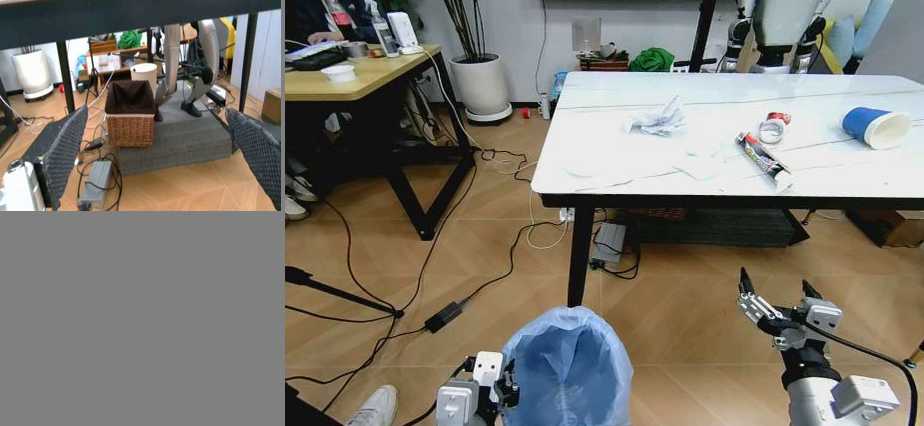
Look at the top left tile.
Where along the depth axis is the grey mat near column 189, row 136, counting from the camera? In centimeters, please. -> About 110.3 centimeters.
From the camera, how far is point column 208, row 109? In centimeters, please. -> It's 136.3 centimeters away.
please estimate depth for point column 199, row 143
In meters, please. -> 1.040 meters, roughly.
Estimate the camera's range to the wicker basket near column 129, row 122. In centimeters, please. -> The wicker basket near column 129, row 122 sits about 99.2 centimeters away.
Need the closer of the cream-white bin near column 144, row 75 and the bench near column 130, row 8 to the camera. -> It looks like the bench is nearer.
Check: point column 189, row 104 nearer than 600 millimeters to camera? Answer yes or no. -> no
